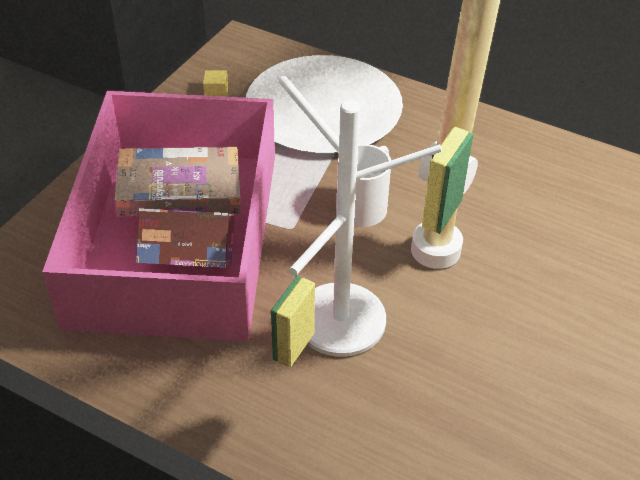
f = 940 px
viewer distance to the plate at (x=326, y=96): 1.7 metres
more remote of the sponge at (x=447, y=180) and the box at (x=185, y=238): the box
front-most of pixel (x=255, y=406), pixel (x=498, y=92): pixel (x=255, y=406)
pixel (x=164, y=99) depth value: 1.5 metres
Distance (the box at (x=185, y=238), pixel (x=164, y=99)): 0.3 metres
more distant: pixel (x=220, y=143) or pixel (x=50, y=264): pixel (x=220, y=143)
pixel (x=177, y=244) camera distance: 1.3 metres
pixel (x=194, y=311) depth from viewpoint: 1.2 metres
